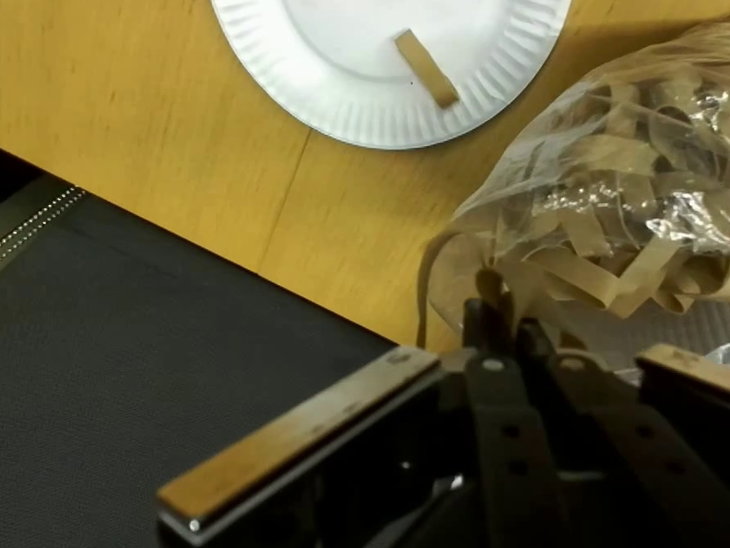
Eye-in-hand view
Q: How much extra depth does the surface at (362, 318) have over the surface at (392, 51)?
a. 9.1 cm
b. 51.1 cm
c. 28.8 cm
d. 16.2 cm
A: d
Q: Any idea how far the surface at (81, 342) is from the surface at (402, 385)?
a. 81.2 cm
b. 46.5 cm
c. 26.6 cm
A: b
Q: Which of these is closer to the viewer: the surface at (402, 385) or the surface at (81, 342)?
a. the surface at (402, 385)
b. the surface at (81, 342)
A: a
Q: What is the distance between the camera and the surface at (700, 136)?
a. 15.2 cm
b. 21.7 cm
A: b
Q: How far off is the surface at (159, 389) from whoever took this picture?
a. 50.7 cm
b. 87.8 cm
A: a
